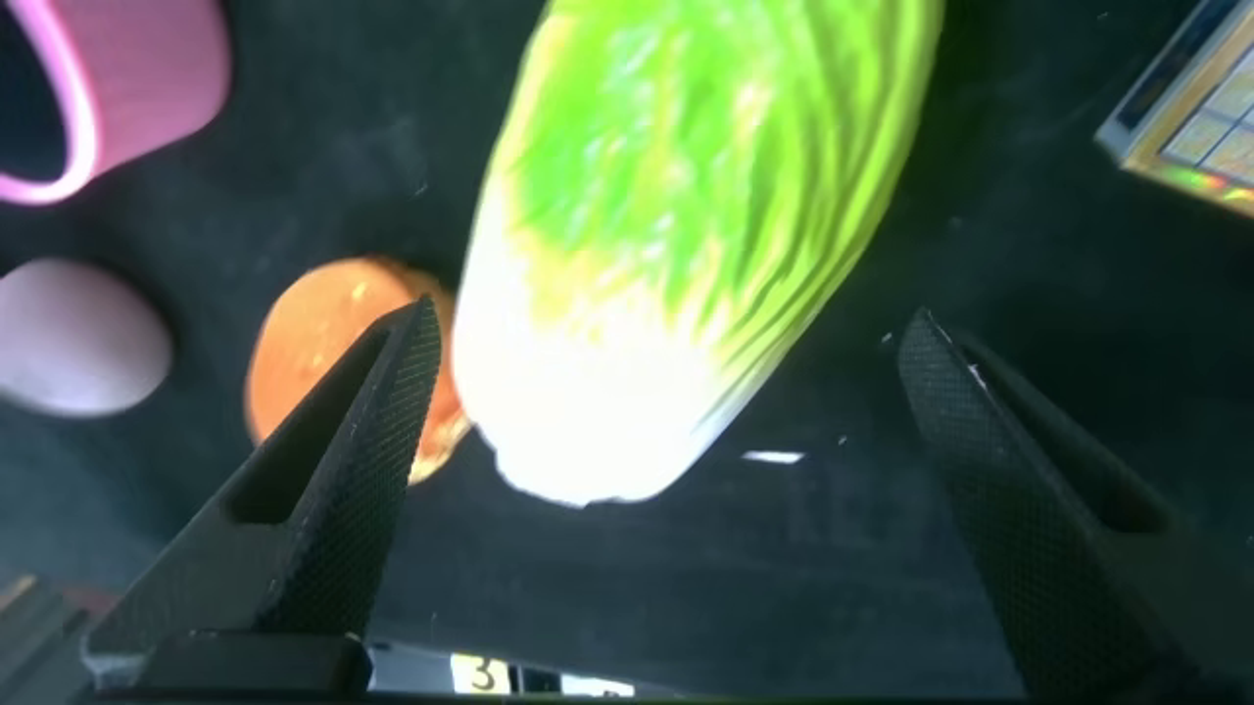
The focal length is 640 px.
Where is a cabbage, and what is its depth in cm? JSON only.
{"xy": [702, 145], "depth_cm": 11.6}
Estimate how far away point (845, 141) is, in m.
0.11
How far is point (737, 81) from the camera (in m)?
0.11
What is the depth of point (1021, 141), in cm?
15.2
